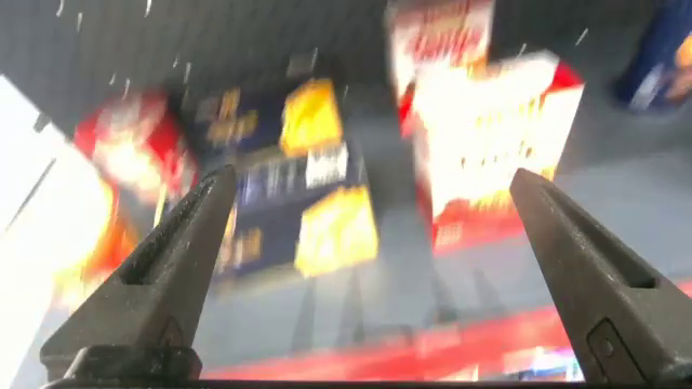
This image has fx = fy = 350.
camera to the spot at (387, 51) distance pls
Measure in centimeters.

around 41.8 centimeters

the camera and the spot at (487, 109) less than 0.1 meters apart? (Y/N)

N

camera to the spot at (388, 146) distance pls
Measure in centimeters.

around 43.3 centimeters

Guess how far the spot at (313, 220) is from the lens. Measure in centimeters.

around 28.5 centimeters

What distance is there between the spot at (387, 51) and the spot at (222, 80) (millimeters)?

around 194 millimeters

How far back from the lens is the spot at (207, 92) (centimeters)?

around 38.4 centimeters

